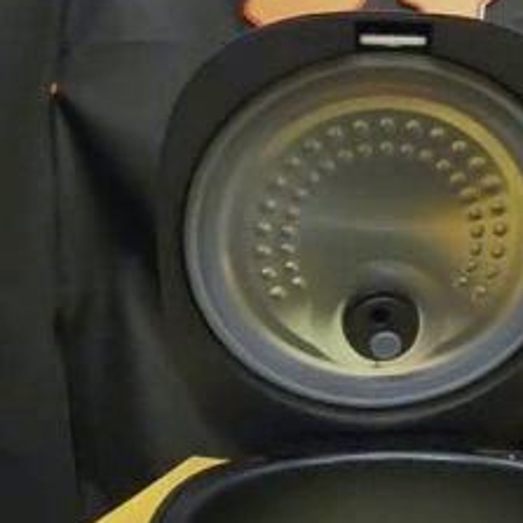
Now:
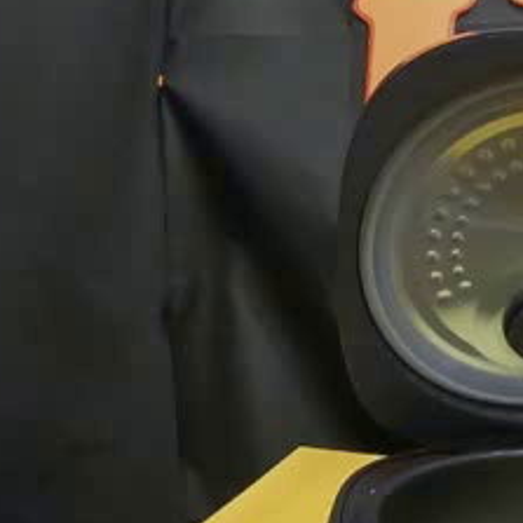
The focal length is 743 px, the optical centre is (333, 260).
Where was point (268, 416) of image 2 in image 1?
[161, 426]
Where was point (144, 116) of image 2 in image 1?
[37, 123]
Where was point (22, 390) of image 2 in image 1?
out of view
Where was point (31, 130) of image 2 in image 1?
out of view
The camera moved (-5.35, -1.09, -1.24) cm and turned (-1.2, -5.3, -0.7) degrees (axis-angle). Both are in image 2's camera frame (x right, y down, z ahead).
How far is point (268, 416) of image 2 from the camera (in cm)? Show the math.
Same point in image 1: (161, 426)
Lens distortion: too large to triangulate
Depth ≈ 97.1 cm
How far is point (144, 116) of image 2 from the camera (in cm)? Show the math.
Same point in image 1: (37, 123)
Lens distortion: too large to triangulate
Depth ≈ 97.7 cm
